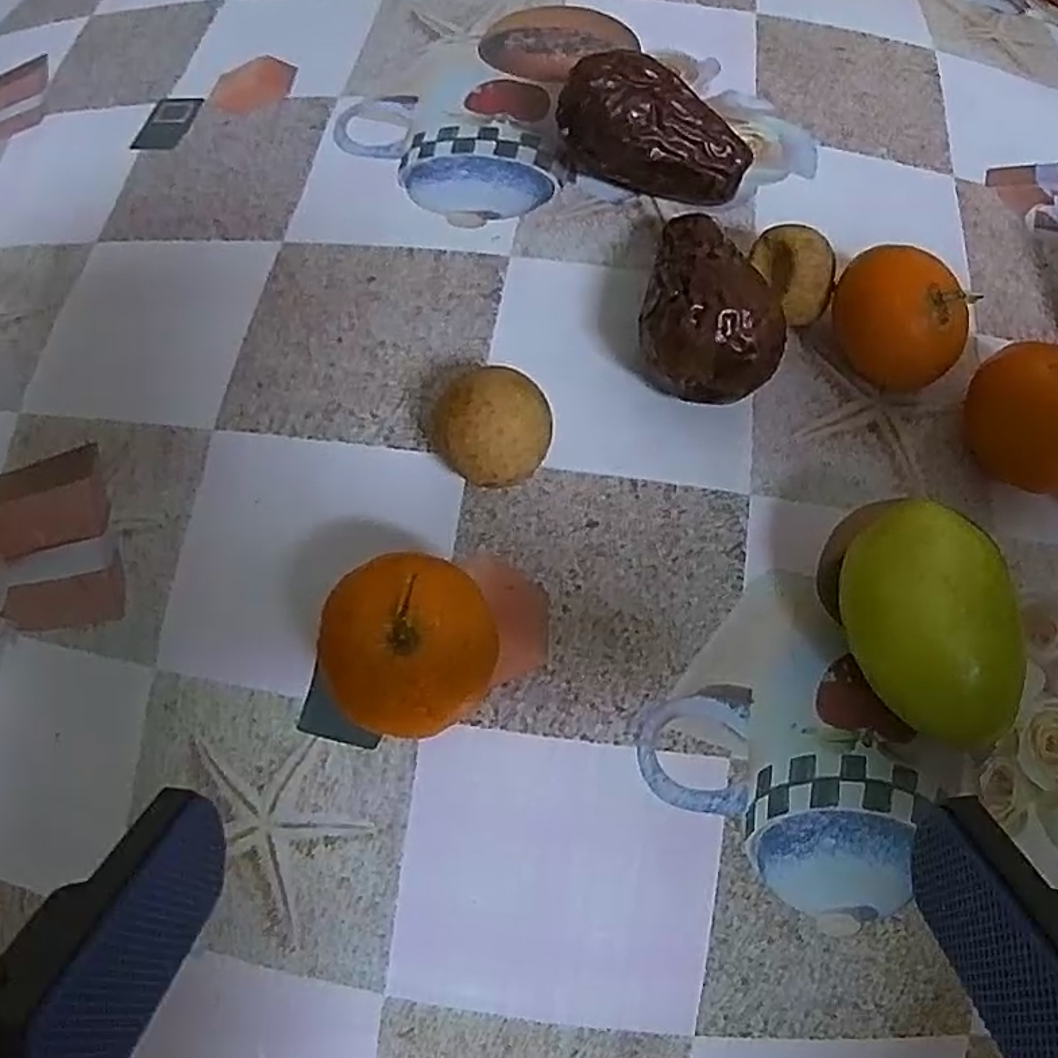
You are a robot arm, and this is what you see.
Operator: Turn this picture upside down. Is the orange at 1037,404 then on the right or left of the small yellow fruit at 490,416?
Robot: left
Operator: Would it be wrong to deny that the orange at 1037,404 is to the right of the small yellow fruit at 490,416, from the camera's perspective?
Robot: yes
